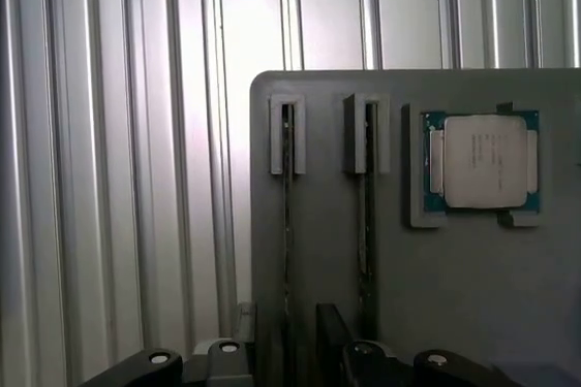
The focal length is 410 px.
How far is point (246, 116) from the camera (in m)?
0.20
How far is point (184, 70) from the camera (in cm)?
20.7
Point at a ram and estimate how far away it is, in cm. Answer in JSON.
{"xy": [285, 221], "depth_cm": 19.6}
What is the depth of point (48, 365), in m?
0.21
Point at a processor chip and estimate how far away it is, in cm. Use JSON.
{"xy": [483, 161], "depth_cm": 18.3}
